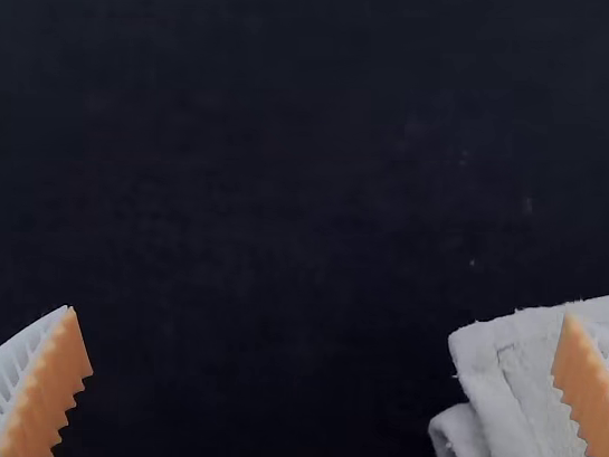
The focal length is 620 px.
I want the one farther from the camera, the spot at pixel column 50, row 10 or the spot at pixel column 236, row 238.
The spot at pixel column 50, row 10
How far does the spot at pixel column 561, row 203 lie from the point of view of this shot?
23.2cm
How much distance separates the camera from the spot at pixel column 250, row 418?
19.9cm
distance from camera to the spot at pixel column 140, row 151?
25.5cm
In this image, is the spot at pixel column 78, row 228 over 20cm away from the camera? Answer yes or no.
Yes
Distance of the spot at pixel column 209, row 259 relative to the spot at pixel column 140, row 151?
6.3cm
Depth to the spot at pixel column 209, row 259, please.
22.9cm
